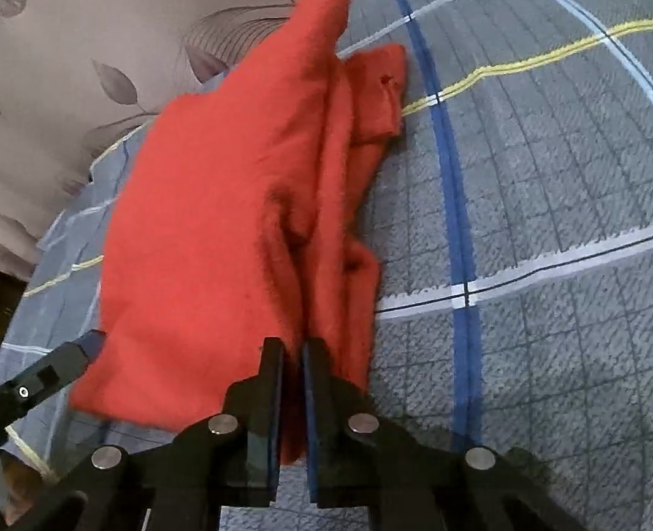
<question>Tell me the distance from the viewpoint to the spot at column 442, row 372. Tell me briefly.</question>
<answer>Approximately 4.1 in.</answer>
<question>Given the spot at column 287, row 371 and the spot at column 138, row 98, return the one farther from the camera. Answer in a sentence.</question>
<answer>That's the spot at column 138, row 98.</answer>
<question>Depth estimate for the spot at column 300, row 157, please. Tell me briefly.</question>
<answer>Looks like 5.4 in.</answer>
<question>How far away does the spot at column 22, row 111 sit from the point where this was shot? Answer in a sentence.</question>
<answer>The camera is 16.4 in from the spot at column 22, row 111.</answer>
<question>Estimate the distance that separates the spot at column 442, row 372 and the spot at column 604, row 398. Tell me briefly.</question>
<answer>About 1.9 in, straight-line.</answer>
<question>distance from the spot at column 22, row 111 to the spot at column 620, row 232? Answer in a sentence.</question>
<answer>It comes to 27.5 in.</answer>
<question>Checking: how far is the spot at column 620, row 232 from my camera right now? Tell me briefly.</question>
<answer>3.5 in from the camera.</answer>
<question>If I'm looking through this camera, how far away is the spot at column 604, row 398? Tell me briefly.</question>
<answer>Close to 2.8 in.</answer>
